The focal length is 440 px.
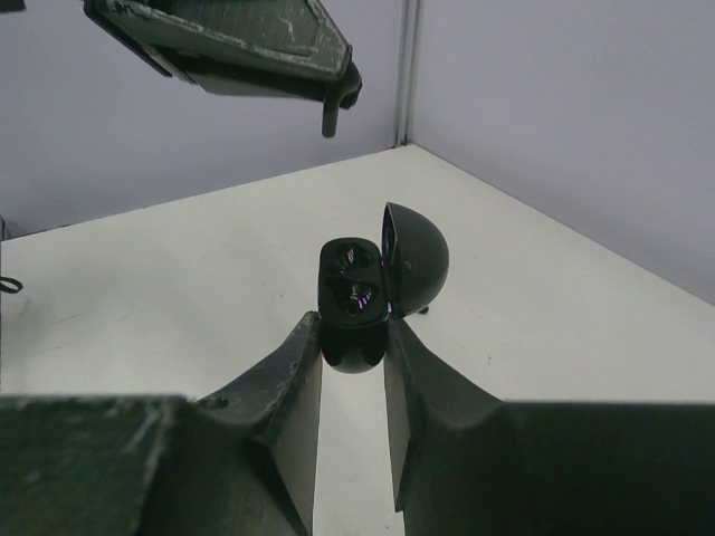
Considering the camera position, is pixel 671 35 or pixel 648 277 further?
pixel 648 277

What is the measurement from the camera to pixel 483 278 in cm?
53.8

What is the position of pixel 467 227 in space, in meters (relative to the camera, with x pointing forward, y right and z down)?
(0.632, 0.157, -0.064)

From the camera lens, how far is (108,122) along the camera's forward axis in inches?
25.38

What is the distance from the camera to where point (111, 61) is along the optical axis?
60.7 centimetres

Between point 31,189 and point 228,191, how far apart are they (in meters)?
0.283

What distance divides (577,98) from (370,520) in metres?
0.587

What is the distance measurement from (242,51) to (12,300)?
0.490 meters

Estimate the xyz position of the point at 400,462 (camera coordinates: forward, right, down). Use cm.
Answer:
(10.0, 1.0, 4.5)

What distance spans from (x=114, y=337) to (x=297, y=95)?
37.8 cm

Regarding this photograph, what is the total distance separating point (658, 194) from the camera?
0.546 meters

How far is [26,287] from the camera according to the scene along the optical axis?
19.73 inches

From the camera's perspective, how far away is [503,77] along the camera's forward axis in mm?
687

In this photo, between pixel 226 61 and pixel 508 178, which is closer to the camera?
pixel 226 61

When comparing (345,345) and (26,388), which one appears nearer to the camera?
(345,345)

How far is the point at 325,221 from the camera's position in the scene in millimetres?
631

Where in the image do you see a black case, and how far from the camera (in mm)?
[355, 293], 130 mm

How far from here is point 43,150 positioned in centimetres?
61.9
